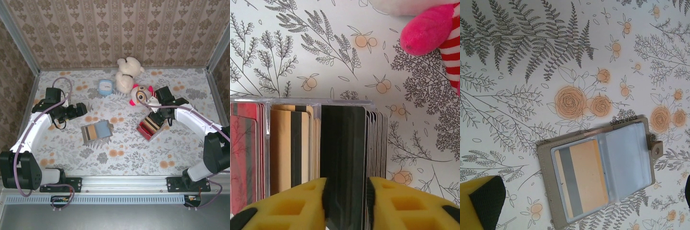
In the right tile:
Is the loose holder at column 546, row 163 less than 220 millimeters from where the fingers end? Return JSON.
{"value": true}
